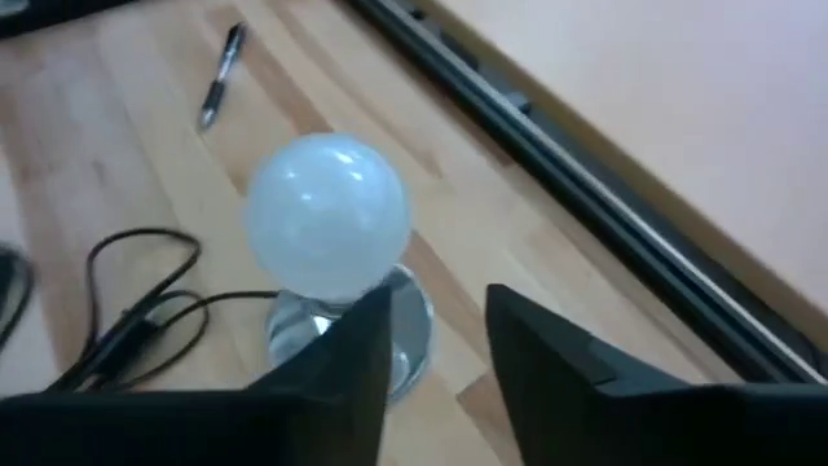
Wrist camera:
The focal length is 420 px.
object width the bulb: 2.1 in.
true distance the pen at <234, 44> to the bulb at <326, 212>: 14.0 in.
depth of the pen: 15.8 in.
